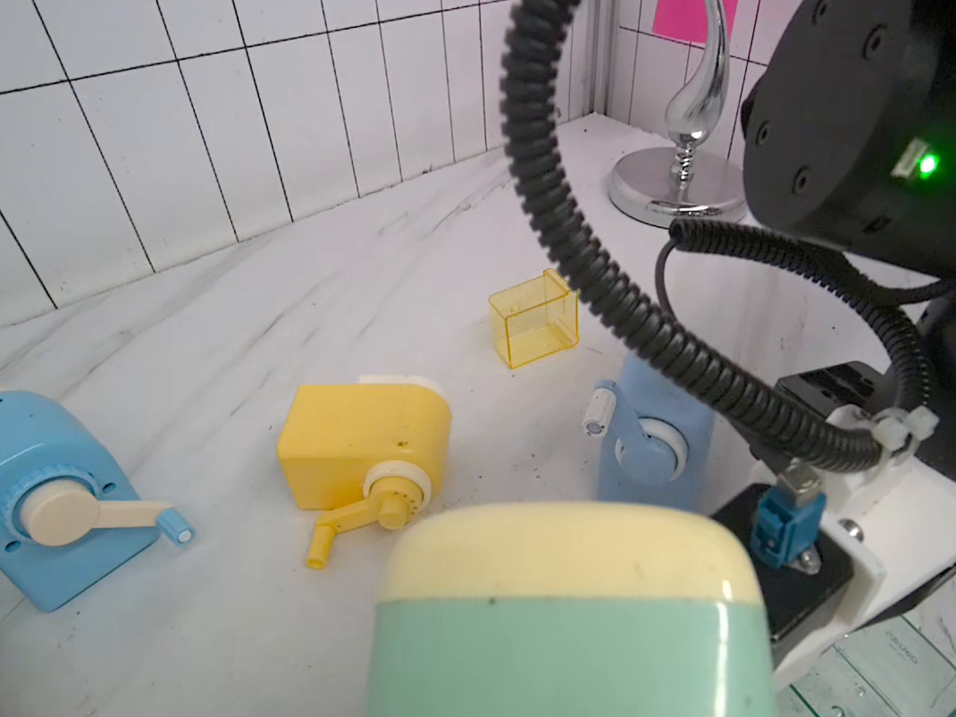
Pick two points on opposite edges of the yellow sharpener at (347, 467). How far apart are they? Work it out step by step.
Actual span ≈ 8.5 cm
Endpoints: (289, 483), (448, 440)
Apparent span = √((448 − 289)² + (483 − 440)²) = 165 px
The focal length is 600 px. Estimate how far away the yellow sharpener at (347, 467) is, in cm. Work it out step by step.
Depth = focal length × actual span ÷ apparent span = 600 × 8.5 ÷ 165 = 30.9 cm
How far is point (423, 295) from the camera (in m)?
0.484
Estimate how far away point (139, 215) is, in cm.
51.1
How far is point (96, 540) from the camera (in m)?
0.287
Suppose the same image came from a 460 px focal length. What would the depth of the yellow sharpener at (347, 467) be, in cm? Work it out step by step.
Depth = focal length × actual span ÷ apparent span = 460 × 8.5 ÷ 165 = 23.7 cm
